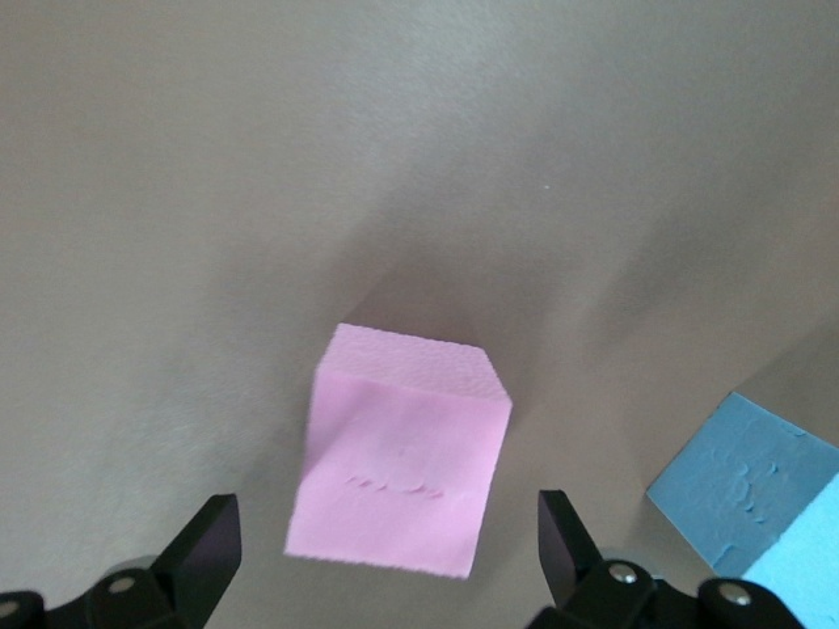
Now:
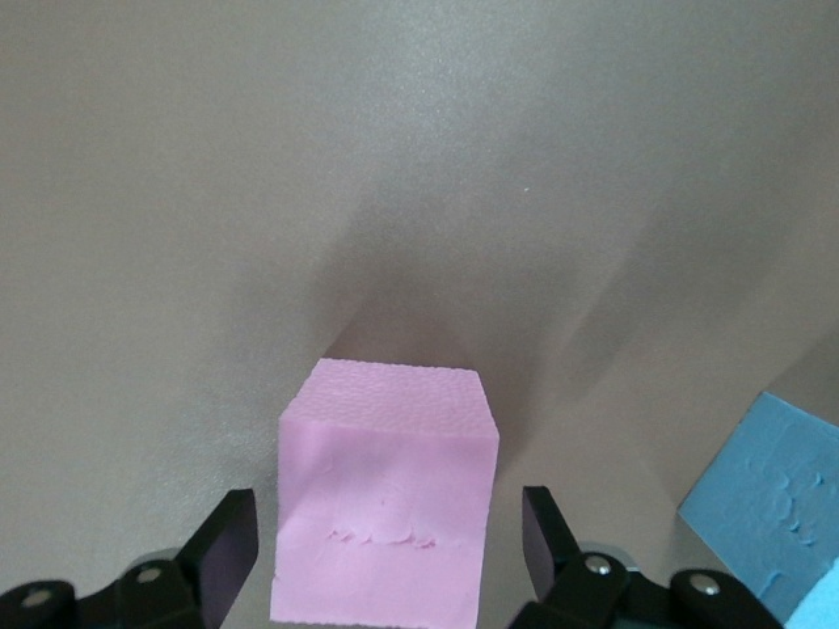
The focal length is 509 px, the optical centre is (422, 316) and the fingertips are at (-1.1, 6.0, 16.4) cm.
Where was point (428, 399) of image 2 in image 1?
[444, 367]
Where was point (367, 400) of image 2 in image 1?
[391, 362]
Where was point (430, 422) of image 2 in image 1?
[450, 386]
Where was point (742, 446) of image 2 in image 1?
[709, 437]
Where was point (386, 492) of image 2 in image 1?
[404, 445]
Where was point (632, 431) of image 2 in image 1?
[615, 417]
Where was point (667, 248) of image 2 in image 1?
[665, 254]
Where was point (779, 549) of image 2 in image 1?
[734, 526]
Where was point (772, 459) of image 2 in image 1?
[735, 450]
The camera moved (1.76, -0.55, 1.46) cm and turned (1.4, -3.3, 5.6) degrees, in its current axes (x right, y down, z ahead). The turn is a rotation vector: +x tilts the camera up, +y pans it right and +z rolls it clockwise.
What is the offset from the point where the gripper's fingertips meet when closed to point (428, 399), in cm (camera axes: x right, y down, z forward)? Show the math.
Same point in image 1: (444, 367)
Lens distortion: small
Without the rotation = (444, 367) rotated by (-1.4, 3.3, -5.6) degrees = (479, 376)
Disparity in x = 479 - 428 = 51 px
Pixels from centre = 479 - 422 = 57 px
Depth = (focal length * move right - pixels from centre * move ahead) / disparity = (509 * 1.76 - 57 * 1.46) / 51 = (895.84 - 83.22) / 51 = 812.62 / 51 = 15.9 cm
Right of the camera = (x - centre x) * depth / focal length = (428 - 422) * 15.9 / 509 = 0.2 cm
Down from the camera = (y - centre y) * depth / focal length = (399 - 316) * 15.9 / 509 = 2.6 cm
Offset = (right, down, depth) - fingertips = (0.2, 2.6, 15.9) - (-1.1, 6.0, 16.4) = (1.3, -3.4, -0.5) cm
If I closed now, would that point be between the fingertips? no
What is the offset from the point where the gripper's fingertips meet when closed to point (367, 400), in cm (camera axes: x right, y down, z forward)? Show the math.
Same point in image 1: (391, 362)
Lens distortion: small
Without the rotation = (391, 362) rotated by (-1.4, 3.3, -5.6) degrees = (426, 376)
Disparity in x = 426 - 367 = 59 px
Pixels from centre = 426 - 422 = 4 px
Depth = (focal length * move right - pixels from centre * move ahead) / disparity = (509 * 1.76 - 4 * 1.46) / 59 = (895.84 - 5.84) / 59 = 890 / 59 = 15.1 cm
Right of the camera = (x - centre x) * depth / focal length = (367 - 422) * 15.1 / 509 = -1.6 cm
Down from the camera = (y - centre y) * depth / focal length = (400 - 316) * 15.1 / 509 = 2.5 cm
Offset = (right, down, depth) - fingertips = (-1.6, 2.5, 15.1) - (-1.1, 6.0, 16.4) = (-0.5, -3.5, -1.3) cm
If I closed now, would that point be between the fingertips? no
